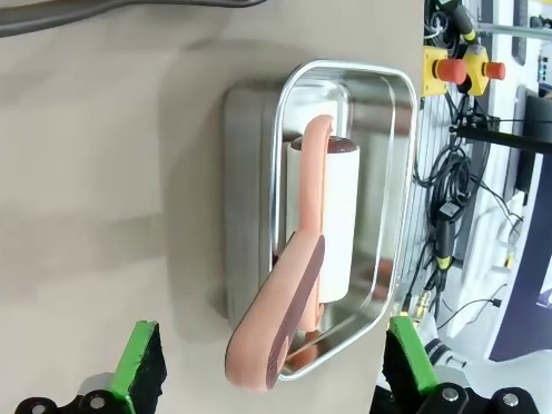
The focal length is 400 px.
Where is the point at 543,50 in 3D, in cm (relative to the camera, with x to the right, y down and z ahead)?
(101.3, -59.7, 121.2)

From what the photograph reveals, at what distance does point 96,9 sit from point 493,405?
0.590ft

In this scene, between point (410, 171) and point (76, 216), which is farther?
point (410, 171)

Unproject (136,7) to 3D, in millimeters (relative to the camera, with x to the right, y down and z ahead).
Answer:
(-65, -95, 167)

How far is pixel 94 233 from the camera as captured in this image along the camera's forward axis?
0.182m

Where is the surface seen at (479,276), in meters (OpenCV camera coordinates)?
(0.560, 0.188, 1.005)

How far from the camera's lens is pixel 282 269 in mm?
176

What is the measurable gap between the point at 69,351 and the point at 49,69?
0.462 feet

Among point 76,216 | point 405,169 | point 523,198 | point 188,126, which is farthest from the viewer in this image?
point 523,198

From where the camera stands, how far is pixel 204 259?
235mm

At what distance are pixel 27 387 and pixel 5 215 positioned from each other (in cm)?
9.5

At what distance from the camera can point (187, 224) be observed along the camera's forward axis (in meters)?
0.221

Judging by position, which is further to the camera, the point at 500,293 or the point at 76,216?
the point at 500,293

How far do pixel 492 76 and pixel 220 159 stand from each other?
686mm

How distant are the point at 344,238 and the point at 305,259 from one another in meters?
0.069

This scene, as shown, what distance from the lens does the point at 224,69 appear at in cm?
21.1

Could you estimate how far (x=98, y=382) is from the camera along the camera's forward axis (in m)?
0.099

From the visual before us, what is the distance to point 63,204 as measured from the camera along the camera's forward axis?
16.8 cm

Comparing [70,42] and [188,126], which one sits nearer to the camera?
[70,42]

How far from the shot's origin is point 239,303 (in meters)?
0.233

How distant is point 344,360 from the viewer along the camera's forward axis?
39.4 centimetres

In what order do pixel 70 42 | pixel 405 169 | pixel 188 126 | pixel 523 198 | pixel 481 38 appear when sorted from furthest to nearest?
pixel 523 198
pixel 481 38
pixel 405 169
pixel 188 126
pixel 70 42

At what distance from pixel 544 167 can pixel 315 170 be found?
86.5cm
